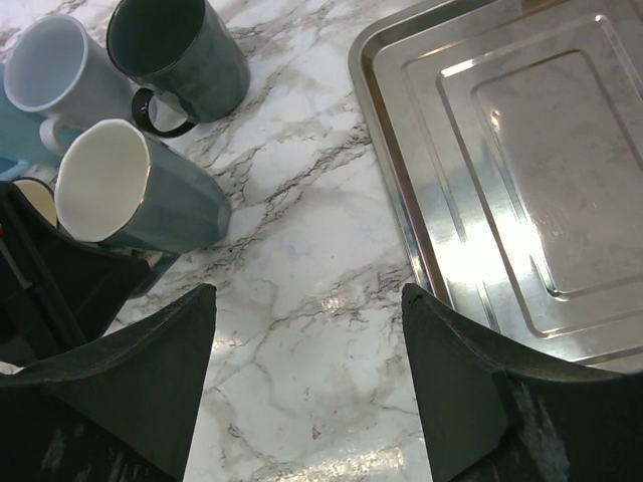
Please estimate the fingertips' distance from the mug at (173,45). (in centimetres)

30.4

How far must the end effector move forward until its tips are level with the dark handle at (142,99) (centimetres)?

20.1

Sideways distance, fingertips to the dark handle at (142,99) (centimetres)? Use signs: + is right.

-13.4

